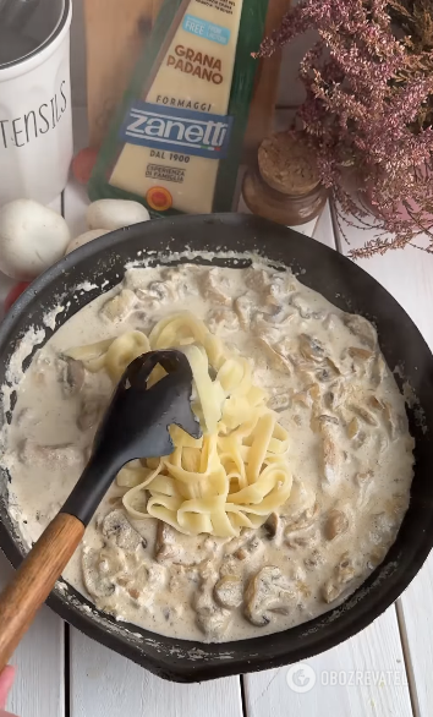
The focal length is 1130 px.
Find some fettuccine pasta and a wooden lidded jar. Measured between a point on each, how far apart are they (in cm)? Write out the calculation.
Fettuccine pasta: at (225, 447), depth ≈ 77.2 cm
Wooden lidded jar: at (285, 181), depth ≈ 84.6 cm
Difference in the image plane ≈ 19.9 cm
Depth difference = 84.6 - 77.2 = 7.4 cm
Total distance = sqrt(difference in the image plane^2 + depth difference^2) = sqrt(19.9^2 + 7.4^2) = 21.2 cm
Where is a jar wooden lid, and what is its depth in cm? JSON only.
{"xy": [288, 164], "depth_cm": 85.1}
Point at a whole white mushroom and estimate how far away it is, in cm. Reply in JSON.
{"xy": [115, 214], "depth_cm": 85.0}
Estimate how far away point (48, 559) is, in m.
0.64
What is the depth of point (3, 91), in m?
0.76
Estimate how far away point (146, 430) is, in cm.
72.4
